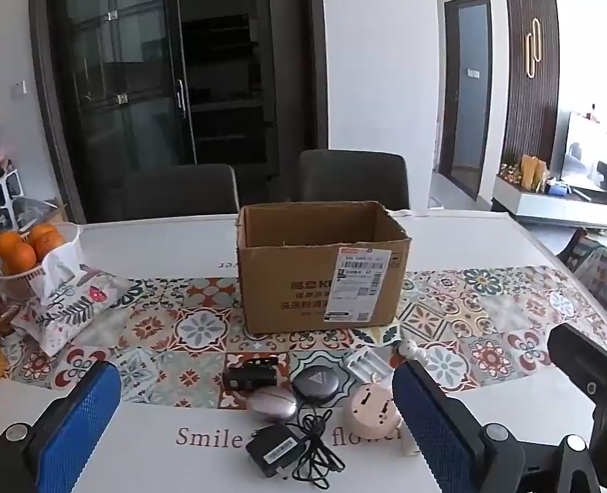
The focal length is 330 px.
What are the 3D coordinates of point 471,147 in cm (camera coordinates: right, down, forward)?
(216.2, -127.2, 367.6)

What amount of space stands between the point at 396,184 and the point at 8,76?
2182mm

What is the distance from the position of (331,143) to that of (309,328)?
1.326 meters

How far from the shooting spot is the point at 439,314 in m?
0.539

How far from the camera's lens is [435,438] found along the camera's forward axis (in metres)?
0.078

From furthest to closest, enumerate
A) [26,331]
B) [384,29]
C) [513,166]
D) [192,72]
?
[513,166], [192,72], [384,29], [26,331]

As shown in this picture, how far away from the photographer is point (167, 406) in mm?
370

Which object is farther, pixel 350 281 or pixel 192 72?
pixel 192 72

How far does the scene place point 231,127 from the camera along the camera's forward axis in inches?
101.08

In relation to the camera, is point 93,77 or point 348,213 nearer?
point 348,213

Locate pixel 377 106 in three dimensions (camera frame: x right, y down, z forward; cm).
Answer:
(39.7, -71.8, 156.3)

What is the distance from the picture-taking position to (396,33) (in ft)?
4.490

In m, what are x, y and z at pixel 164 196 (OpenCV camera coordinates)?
(-0.409, -0.155, 0.915)

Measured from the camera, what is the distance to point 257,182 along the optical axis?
9.402ft

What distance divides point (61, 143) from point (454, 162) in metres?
4.085

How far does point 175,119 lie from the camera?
161.4cm

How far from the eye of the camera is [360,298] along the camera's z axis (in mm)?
480

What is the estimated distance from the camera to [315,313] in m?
0.484

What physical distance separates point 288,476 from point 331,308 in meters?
0.249

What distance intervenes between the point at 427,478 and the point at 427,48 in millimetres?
1789

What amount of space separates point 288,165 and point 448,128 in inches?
105.45

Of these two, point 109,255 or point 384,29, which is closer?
point 109,255

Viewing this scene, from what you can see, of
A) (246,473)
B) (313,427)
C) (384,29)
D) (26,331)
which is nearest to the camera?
(246,473)
